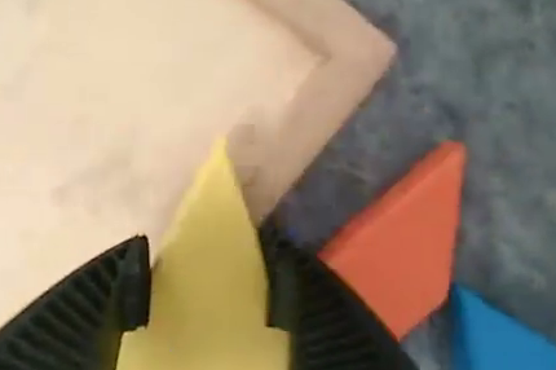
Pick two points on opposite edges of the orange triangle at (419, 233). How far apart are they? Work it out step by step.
Physical size ≈ 2.2 cm
Opposite edges: (382, 193), (451, 266)
Apparent size = √((451 − 382)² + (266 − 193)²) = 100 px
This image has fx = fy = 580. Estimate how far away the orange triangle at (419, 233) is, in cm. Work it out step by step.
Distance = focal length × physical size ÷ apparent size = 580 × 2.2 ÷ 100 = 12.8 cm
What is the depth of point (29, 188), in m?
0.130
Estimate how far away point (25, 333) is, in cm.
9.3
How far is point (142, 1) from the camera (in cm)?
12.2
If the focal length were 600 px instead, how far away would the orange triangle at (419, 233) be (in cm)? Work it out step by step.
Distance = focal length × physical size ÷ apparent size = 600 × 2.2 ÷ 100 = 13.2 cm
